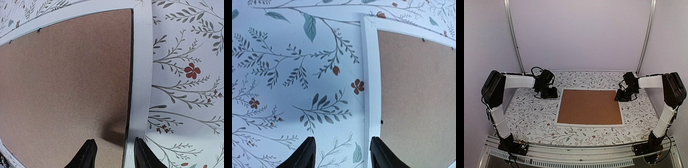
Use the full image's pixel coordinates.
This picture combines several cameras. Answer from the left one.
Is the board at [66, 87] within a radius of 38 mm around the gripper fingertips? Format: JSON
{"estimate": false}
